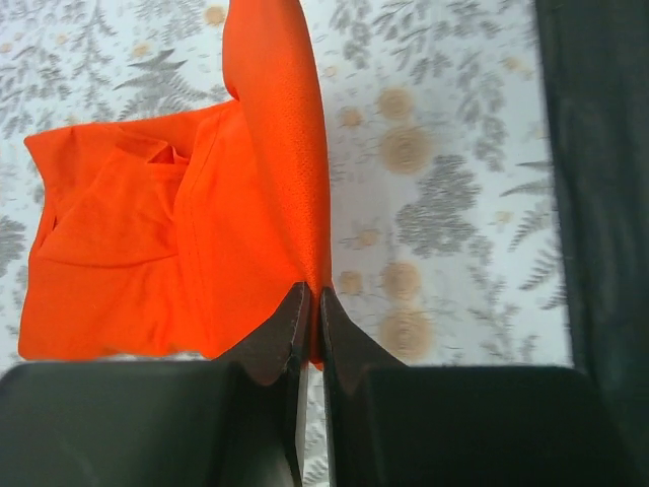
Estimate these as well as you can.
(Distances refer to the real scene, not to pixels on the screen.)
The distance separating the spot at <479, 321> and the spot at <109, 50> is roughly 423 mm.
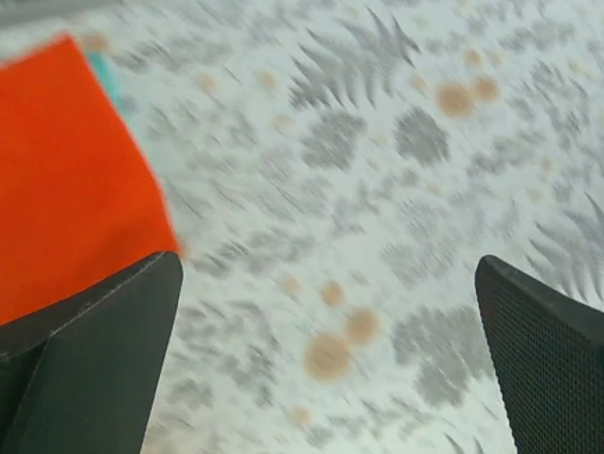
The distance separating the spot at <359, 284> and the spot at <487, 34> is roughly 315 mm.
